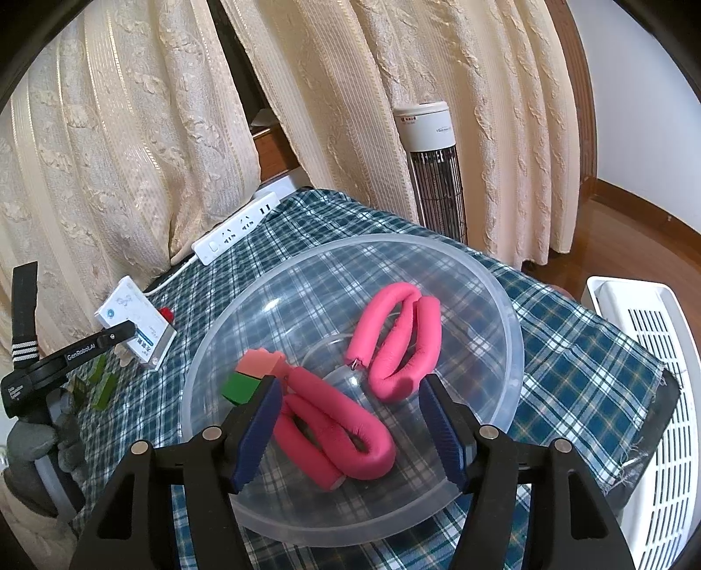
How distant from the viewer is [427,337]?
0.494ft

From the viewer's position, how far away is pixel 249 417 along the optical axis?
8.2 centimetres

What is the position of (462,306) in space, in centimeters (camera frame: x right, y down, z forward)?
(7.9, -0.1, 18.2)

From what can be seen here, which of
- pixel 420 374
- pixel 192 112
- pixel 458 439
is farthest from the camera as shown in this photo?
pixel 192 112

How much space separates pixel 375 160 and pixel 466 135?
1.172ft

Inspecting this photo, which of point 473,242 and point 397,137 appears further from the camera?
point 473,242

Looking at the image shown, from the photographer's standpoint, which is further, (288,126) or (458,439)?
(288,126)

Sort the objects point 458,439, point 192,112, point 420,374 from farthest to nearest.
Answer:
point 192,112 > point 420,374 > point 458,439

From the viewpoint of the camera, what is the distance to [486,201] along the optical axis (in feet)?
2.267

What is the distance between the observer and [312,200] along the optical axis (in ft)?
1.514

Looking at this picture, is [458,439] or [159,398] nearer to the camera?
[458,439]

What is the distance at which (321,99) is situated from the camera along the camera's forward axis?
16.10 inches

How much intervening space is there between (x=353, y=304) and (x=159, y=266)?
46.3 centimetres

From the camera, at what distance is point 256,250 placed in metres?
0.382

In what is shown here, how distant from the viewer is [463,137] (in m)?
0.598

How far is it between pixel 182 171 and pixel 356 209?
0.375m

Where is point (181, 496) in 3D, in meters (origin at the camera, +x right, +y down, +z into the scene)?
(-0.127, 0.139, 0.133)

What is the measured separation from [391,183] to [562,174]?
921mm

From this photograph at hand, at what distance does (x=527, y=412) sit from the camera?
11.4 centimetres

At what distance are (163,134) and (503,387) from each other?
622 mm

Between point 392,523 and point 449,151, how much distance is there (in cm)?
59.6

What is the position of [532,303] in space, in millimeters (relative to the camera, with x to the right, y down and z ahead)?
(127, -4, 159)

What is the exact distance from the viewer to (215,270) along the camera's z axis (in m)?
0.391
